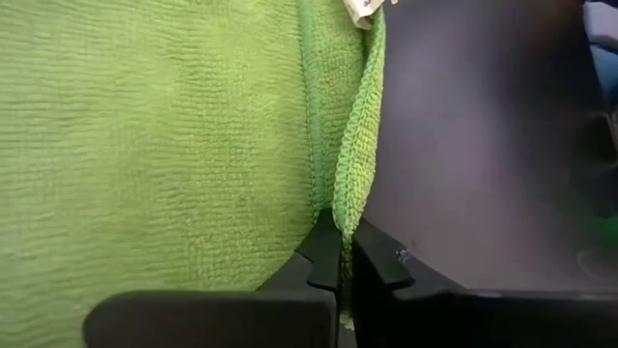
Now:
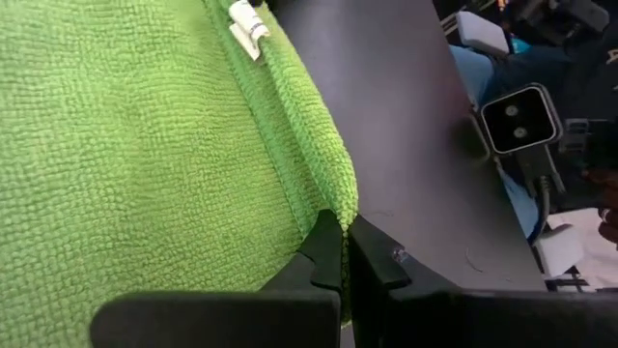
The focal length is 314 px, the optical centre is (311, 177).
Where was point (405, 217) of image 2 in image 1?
[514, 206]
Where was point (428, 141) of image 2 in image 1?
[544, 138]
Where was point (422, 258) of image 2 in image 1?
[527, 247]
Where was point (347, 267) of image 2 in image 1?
on the gripper
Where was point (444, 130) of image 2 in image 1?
[564, 129]
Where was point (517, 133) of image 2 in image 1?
out of view
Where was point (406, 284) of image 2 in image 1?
on the gripper
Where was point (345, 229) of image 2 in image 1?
on the gripper
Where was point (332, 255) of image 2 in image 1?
on the gripper
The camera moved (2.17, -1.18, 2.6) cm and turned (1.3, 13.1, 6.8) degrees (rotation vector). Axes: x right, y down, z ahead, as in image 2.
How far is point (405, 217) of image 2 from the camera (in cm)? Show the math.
In image 1: (514, 206)
Lens distortion: small
Without the rotation = (514, 206) rotated by (-1.3, -13.1, -6.8) degrees = (426, 192)
Parallax in y = 192 − 217 = -25 px
Pixels from centre = 192 − 177 = 15 px
Depth = (focal length × move down − pixels from centre × move ahead) / parallax = (314 × (-1.18) − 15 × 2.6) / (-25) = (-370.52 − 39) / (-25) = -409.52 / (-25) = 16.4 cm
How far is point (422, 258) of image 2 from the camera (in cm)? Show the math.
In image 1: (527, 247)
Lens distortion: small
Without the rotation = (527, 247) rotated by (-1.3, -13.1, -6.8) degrees = (441, 227)
Parallax in y = 227 − 258 = -31 px
Pixels from centre = 227 − 177 = 50 px
Depth = (focal length × move down − pixels from centre × move ahead) / parallax = (314 × (-1.18) − 50 × 2.6) / (-31) = (-370.52 − 130) / (-31) = -500.52 / (-31) = 16.1 cm
